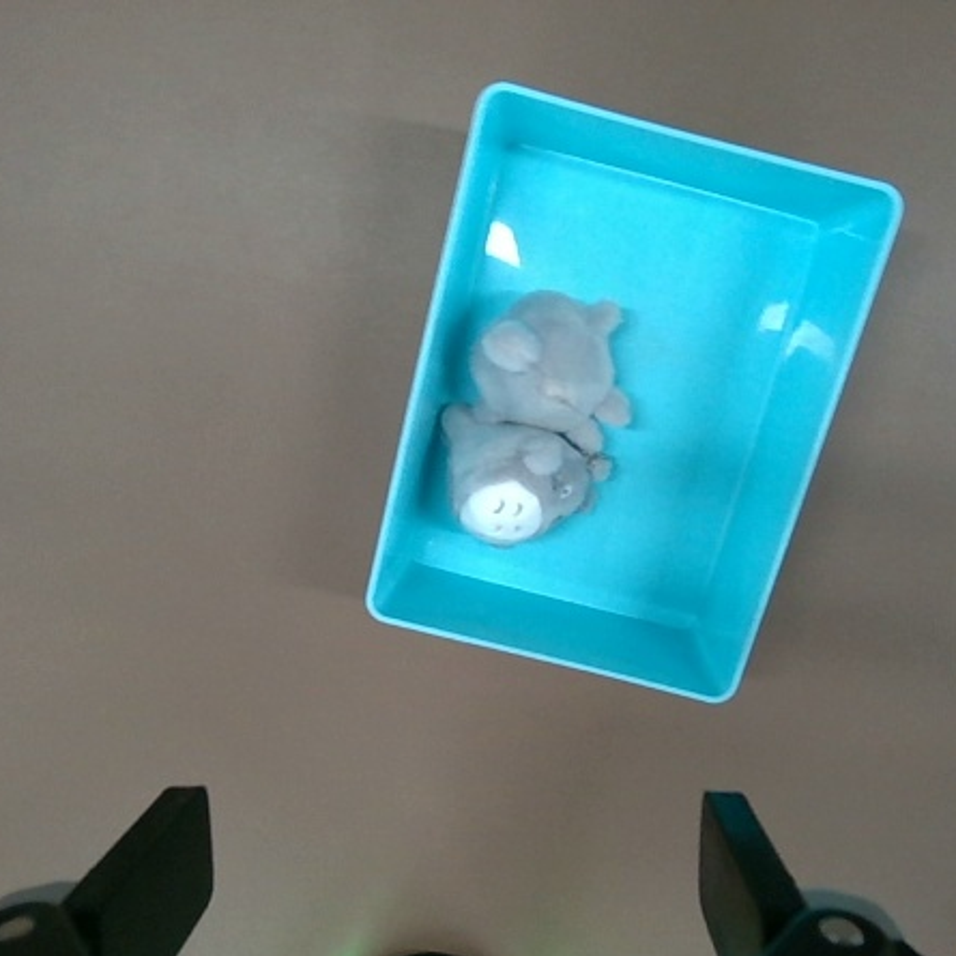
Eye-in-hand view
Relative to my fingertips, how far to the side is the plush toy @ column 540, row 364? The left-right offset of the plush toy @ column 540, row 364 with respect to the end effector is 3.0 centimeters to the right.
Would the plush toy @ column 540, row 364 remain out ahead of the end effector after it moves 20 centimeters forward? Yep
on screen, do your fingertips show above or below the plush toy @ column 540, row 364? The fingertips appear below the plush toy @ column 540, row 364 in the photo.
